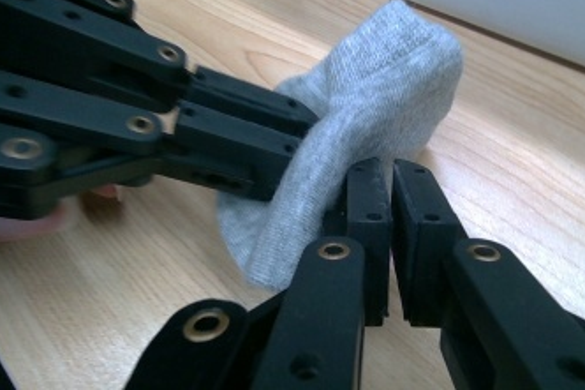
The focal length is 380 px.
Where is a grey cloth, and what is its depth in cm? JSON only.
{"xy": [377, 89], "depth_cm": 8.9}
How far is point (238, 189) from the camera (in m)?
0.108
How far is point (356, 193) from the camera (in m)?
0.083
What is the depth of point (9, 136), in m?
0.073
